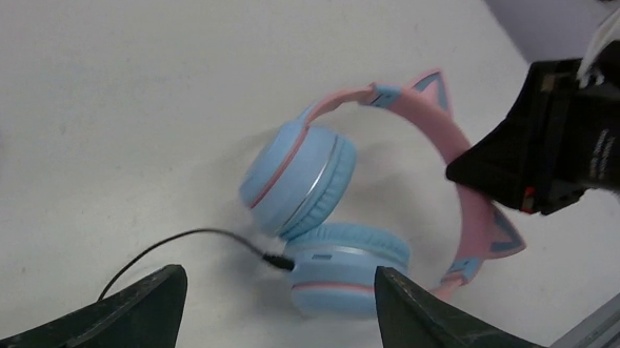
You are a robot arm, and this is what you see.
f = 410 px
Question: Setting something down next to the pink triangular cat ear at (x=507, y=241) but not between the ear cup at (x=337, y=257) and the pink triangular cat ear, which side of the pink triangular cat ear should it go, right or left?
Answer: Right

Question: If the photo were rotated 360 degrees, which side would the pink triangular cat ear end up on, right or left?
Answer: Right

